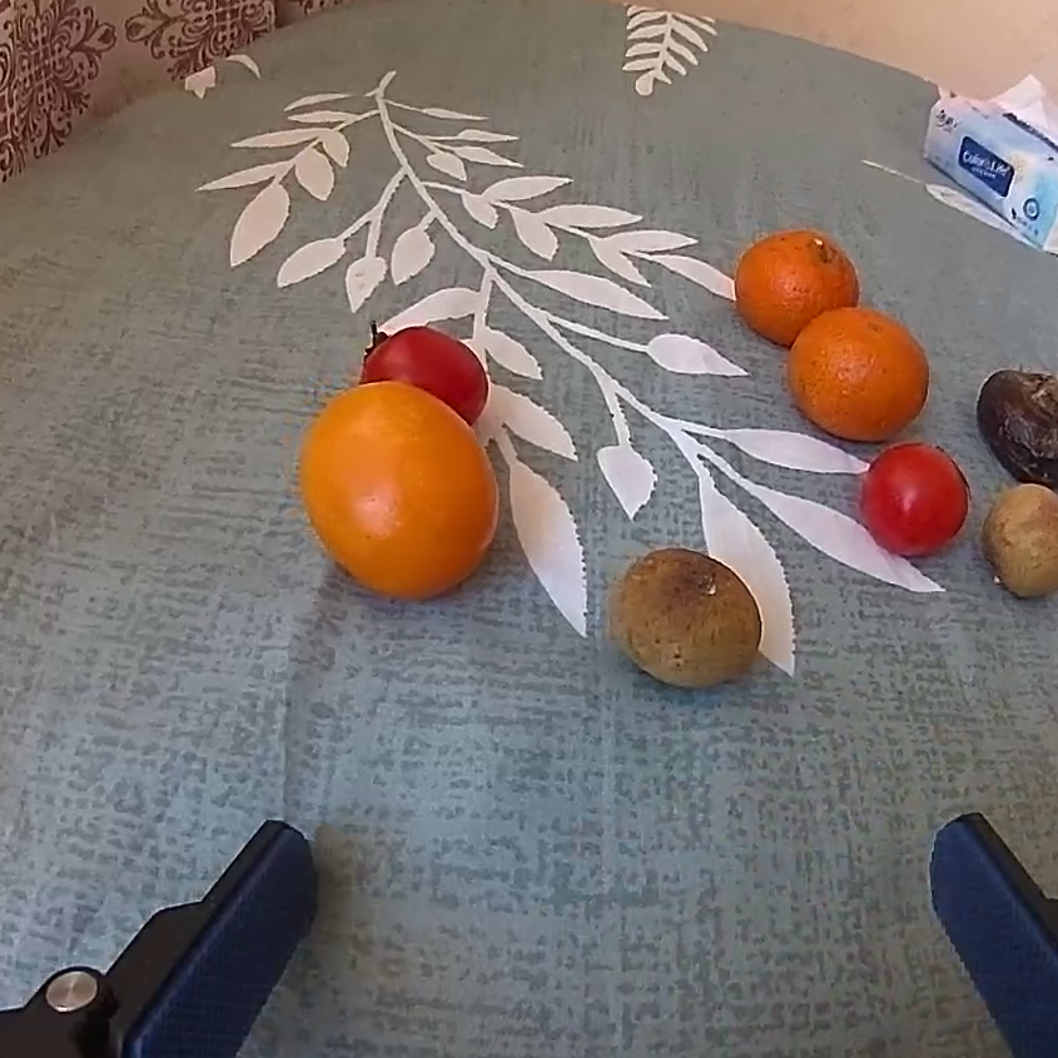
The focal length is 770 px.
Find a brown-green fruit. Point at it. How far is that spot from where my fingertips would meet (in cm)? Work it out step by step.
Where the fingertips would meet: pixel (619, 807), depth ~ 13.1 cm
Brown-green fruit: pixel (684, 616), depth ~ 13.4 cm
Ahead = object depth - fingertip depth = 13.4 - 13.1 = 0.3 cm
Right of the fingertips ~ 1.1 cm
Down from the fingertips ~ -3.3 cm
Total distance = sqrt(ahead**2 + right**2 + down**2) = sqrt(0.3**2 + 1.1**2 + (-3.3)**2) = 3.5 cm
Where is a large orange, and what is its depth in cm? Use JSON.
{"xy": [396, 488], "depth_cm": 12.8}
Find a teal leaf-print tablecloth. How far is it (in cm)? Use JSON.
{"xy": [5, 657], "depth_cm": 11.6}
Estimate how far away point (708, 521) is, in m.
0.176
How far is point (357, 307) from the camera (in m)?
0.205
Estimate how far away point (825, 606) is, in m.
0.168
